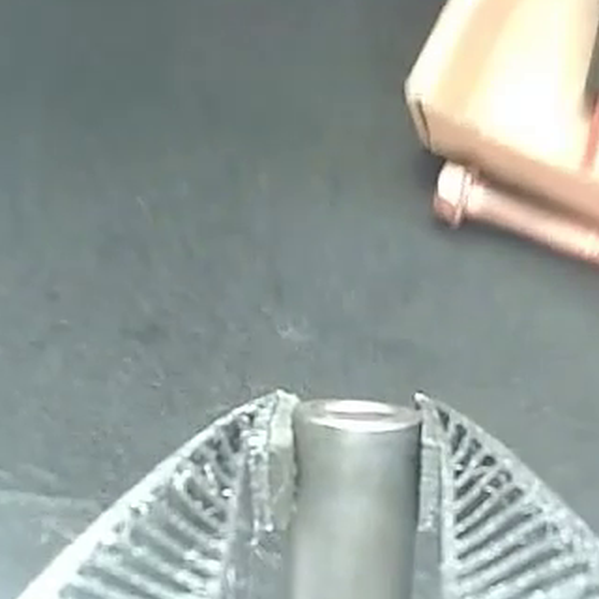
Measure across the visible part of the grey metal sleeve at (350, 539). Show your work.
Actual size ~ 1.8 cm
Endpoints: (292, 538), (414, 542)
Apparent size = sqrt((414 - 292)**2 + (542 - 538)**2) = 122 px
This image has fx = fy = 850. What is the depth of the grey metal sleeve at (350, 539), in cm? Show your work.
Distance from the camera = focal length * actual size / apparent size = 850 * 1.8 / 122 = 12.5 cm
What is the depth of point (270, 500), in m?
0.116
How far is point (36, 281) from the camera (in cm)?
29.8
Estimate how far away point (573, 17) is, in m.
0.259
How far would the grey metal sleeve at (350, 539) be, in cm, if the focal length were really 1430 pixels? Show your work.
Distance from the camera = focal length * actual size / apparent size = 1430 * 1.8 / 122 = 21.1 cm
